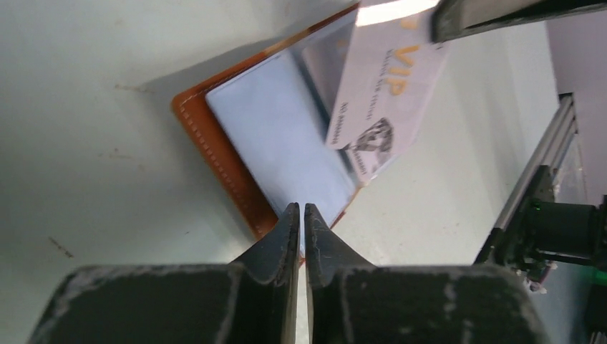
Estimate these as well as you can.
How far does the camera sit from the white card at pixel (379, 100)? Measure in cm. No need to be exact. Depth: 17 cm.
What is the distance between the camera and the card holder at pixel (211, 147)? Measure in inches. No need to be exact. Looks like 5 in.
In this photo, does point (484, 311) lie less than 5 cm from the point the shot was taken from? Yep.
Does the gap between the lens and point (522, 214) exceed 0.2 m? Yep.
